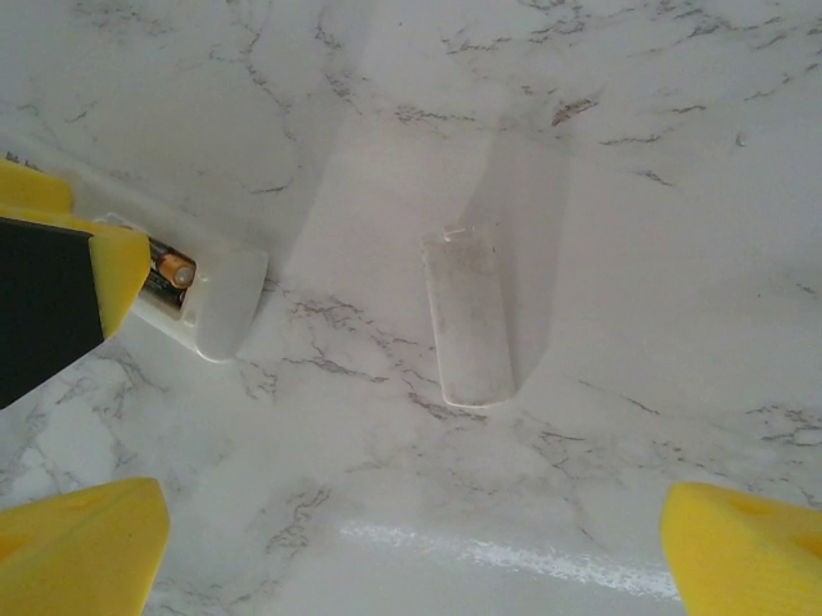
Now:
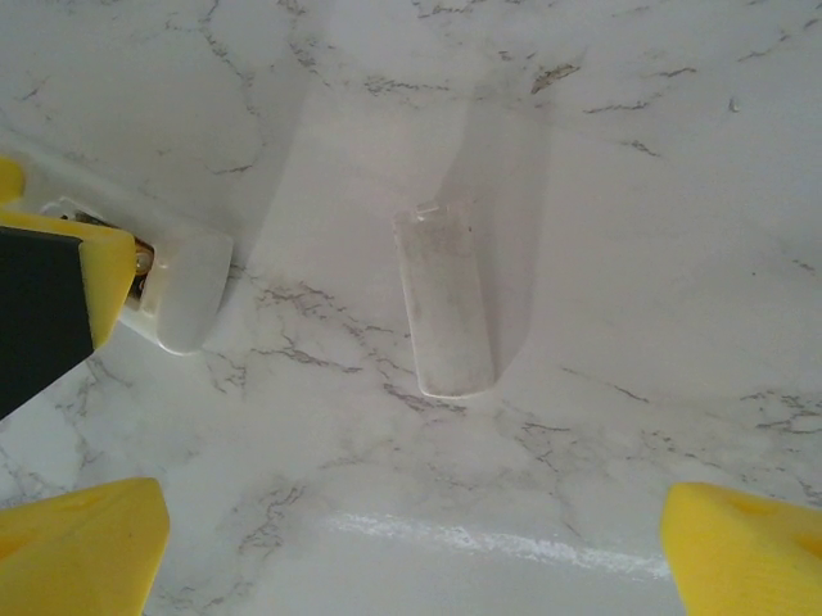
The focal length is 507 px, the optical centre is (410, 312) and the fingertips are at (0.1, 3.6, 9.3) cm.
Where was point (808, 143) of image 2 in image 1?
[810, 175]
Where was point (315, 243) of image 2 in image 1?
[346, 259]
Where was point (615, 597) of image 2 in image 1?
[627, 598]
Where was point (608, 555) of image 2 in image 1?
[620, 557]
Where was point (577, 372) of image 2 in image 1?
[592, 385]
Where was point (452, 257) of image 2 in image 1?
[476, 276]
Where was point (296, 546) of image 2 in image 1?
[321, 546]
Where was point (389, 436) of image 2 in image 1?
[413, 443]
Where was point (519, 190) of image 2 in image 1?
[540, 214]
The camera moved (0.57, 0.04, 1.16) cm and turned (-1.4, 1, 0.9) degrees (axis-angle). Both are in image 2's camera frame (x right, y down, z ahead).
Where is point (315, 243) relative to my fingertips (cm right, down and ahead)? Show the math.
Same point in image 1: (346, 259)
Lens distortion: small
Corrected for the turn = (346, 259) rotated by (1.4, -1, -0.9) degrees = (336, 247)
Disparity in x = 336 - 315 = 21 px
Pixels from centre = 336 - 410 = -74 px
Depth = (focal length * move right - pixels from centre * move ahead) / disparity = (507 * 0.57 - (-74) * 1.16) / 21 = (288.99 - (-85.84)) / 21 = 374.83 / 21 = 17.8 cm
Right of the camera = (x - centre x) * depth / focal length = (315 - 410) * 17.8 / 507 = -3.3 cm
Down from the camera = (y - centre y) * depth / focal length = (243 - 312) * 17.8 / 507 = -2.4 cm
Offset = (right, down, depth) - fingertips = (-3.3, -2.4, 17.8) - (0.1, 3.6, 9.3) = (-3.4, -6.0, 8.5) cm
If I closed now, would that point be between the fingertips? no
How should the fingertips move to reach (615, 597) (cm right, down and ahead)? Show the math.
Same point in image 1: (627, 598)
Lens distortion: small
Corrected for the turn = (627, 598) rotated by (1.4, -1, -0.9) degrees = (618, 577)
Disparity in y = 577 - 597 = -20 px
Pixels from centre = 577 - 312 = 265 px
Depth = (focal length * move down - pixels from centre * move ahead) / disparity = (507 * 0.04 - 265 * 1.16) / (-20) = (20.28 - 307.4) / (-20) = -287.12 / (-20) = 14.4 cm
Right of the camera ~ 5.9 cm
Down from the camera ~ 8.3 cm
Offset = (right, down, depth) - fingertips = (5.9, 8.3, 14.4) - (0.1, 3.6, 9.3) = (5.8, 4.7, 5.1) cm
If I closed now, would that point be between the fingertips? no
